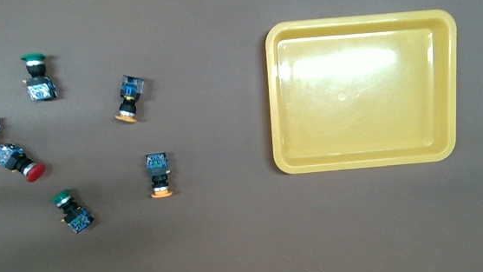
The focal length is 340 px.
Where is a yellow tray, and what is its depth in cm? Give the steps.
Position in the image: (362, 88)
Edges: (269, 99), (456, 84)
Size in the image = √((456 - 269)² + (99 - 84)²) = 188 px
Actual size ≈ 33.3 cm
Distance = focal length · actual size / size in the image = 340 · 33.3 / 188 = 60.2 cm
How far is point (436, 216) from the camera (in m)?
0.64
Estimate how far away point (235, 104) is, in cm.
61.3
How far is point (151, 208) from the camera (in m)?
0.64
